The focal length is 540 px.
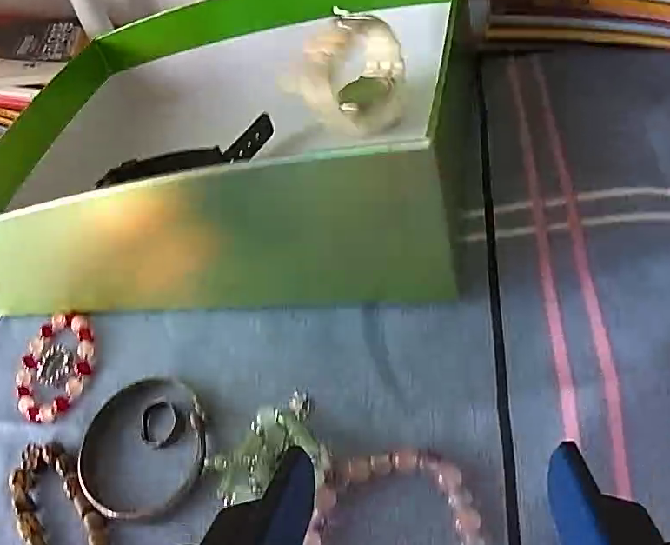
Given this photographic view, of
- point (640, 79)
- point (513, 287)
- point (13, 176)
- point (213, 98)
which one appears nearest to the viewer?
point (513, 287)

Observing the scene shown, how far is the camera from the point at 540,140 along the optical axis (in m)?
0.238

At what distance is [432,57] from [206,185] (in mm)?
197

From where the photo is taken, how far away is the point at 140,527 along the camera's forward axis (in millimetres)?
171

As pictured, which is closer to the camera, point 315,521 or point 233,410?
point 315,521

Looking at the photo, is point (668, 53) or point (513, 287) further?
point (668, 53)

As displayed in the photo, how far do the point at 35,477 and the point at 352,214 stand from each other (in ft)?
0.591

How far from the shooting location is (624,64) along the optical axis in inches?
9.89

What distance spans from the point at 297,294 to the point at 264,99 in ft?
0.562

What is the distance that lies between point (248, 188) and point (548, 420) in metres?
0.118

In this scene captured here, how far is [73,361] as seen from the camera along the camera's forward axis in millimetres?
237

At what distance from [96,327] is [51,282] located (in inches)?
1.26

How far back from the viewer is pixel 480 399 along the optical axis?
165mm

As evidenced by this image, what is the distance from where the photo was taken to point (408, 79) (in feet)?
0.961

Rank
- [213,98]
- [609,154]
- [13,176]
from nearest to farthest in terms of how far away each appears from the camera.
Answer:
[609,154]
[13,176]
[213,98]

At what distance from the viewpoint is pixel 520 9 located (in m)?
0.283

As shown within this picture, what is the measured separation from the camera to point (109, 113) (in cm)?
36.9

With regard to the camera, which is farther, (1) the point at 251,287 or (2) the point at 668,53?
(2) the point at 668,53

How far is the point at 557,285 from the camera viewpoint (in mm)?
184

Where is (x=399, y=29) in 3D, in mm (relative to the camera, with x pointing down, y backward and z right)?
(-151, -307, 34)

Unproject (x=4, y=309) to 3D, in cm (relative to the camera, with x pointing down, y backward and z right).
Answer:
(1.7, -27.3, -19.8)

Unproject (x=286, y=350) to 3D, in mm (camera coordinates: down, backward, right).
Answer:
(29, -203, -19)

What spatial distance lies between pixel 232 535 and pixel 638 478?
117 millimetres
